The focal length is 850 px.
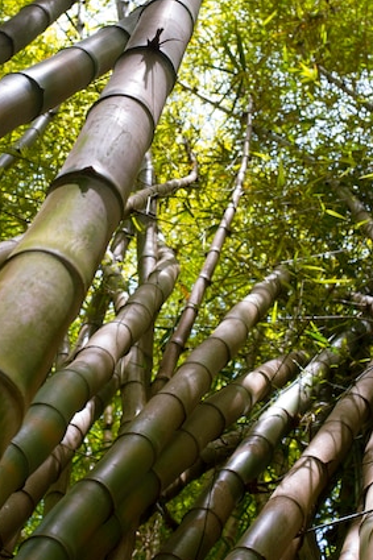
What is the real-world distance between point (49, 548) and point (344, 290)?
171 centimetres

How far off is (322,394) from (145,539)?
769mm

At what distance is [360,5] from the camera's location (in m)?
3.80

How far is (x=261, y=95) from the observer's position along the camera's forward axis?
143 inches

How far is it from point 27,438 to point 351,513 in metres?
1.14

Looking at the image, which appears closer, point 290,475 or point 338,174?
point 290,475

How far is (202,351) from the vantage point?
92.8 inches

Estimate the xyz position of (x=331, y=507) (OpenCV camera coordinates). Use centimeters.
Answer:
(45, 71, 271)

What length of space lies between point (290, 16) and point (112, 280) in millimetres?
1504

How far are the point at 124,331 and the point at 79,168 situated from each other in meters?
1.19

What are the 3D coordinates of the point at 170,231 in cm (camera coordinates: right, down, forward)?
(-7, -22, 390)

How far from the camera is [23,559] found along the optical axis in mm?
1620

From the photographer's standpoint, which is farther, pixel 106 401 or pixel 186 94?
pixel 186 94

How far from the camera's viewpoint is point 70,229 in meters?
1.10

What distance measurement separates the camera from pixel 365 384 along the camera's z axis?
255 centimetres

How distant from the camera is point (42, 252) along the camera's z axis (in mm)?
1040

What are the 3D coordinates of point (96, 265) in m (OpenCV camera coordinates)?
(-0.12, -0.02, 1.11)

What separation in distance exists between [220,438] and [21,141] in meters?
1.37

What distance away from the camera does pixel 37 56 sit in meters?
3.94

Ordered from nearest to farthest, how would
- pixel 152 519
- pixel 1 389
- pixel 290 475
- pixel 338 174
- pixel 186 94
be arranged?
pixel 1 389, pixel 290 475, pixel 152 519, pixel 338 174, pixel 186 94

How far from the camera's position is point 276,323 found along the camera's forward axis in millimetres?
2839

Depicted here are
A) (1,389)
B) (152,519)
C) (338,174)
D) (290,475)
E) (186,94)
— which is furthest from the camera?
(186,94)

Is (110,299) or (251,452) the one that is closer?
(251,452)
